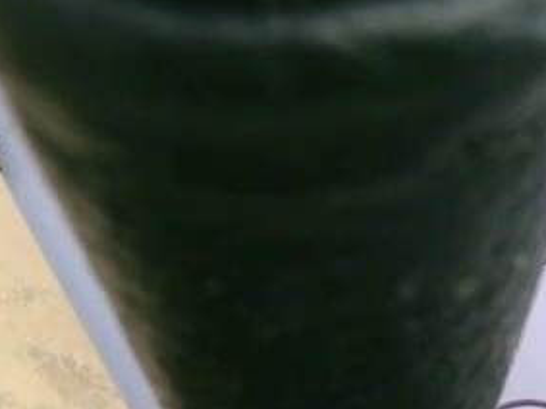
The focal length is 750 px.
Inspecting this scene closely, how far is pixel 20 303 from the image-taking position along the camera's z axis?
935mm

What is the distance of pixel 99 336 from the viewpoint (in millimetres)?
1042

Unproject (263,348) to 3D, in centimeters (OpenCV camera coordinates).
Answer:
(-0.1, 0.8, 4.3)

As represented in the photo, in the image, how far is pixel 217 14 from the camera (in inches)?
1.55

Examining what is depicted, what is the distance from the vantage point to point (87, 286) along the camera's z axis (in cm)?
109.1

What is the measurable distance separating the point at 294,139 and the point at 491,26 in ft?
0.037

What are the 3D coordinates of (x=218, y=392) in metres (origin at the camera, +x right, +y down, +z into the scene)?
(-0.003, 0.011, 0.046)

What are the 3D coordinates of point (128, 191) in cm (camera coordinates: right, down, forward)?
(-0.7, -0.1, 4.0)

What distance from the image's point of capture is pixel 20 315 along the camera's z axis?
92.0 centimetres

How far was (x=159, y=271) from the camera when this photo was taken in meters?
0.042

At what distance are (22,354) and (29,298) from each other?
0.315ft

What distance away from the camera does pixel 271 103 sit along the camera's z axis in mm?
38

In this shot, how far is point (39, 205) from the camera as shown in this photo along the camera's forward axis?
44.59 inches

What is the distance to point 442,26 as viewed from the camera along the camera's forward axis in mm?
38
